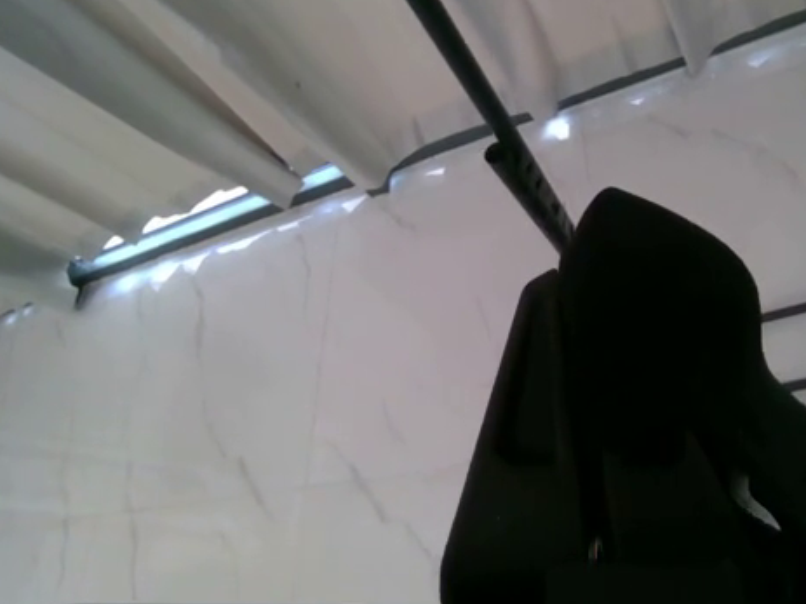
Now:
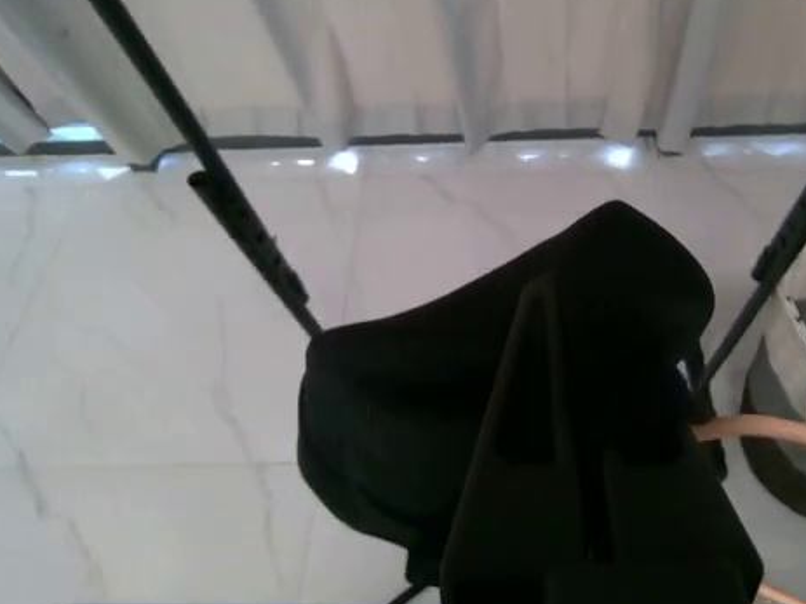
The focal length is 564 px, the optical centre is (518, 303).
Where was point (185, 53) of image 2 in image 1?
[391, 67]
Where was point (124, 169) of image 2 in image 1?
[363, 197]
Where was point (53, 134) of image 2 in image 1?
[304, 183]
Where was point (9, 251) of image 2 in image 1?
[297, 293]
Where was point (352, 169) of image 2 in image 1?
[565, 135]
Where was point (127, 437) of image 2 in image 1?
[432, 442]
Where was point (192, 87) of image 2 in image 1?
[403, 100]
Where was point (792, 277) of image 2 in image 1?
out of view
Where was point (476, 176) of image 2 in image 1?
[706, 100]
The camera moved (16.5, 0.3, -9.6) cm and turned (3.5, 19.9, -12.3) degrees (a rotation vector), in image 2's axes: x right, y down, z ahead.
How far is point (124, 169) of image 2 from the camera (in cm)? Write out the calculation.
Same point in image 1: (363, 197)
Lens distortion: too large to triangulate
Depth by eye ≈ 156.5 cm
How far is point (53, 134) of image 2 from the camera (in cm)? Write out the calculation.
Same point in image 1: (304, 183)
Lens distortion: too large to triangulate
Depth by eye ≈ 152.8 cm
